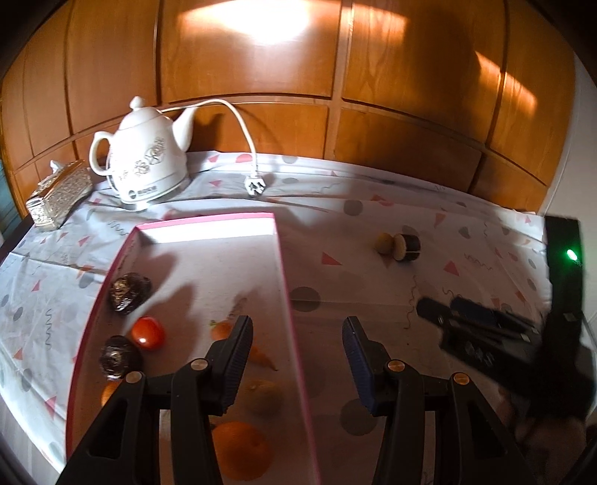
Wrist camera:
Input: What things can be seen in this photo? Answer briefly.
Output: White kettle, power plug, pink-edged tray, round red item, orange fruit, dark wrinkled items, silvery box, black grippers
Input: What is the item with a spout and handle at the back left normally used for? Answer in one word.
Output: Pouring
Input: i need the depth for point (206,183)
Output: 0.386m
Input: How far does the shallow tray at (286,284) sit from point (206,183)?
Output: 0.296m
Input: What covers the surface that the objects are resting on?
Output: A light patterned tablecloth
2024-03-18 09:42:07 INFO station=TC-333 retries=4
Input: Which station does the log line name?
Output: The log line names station TC-333.
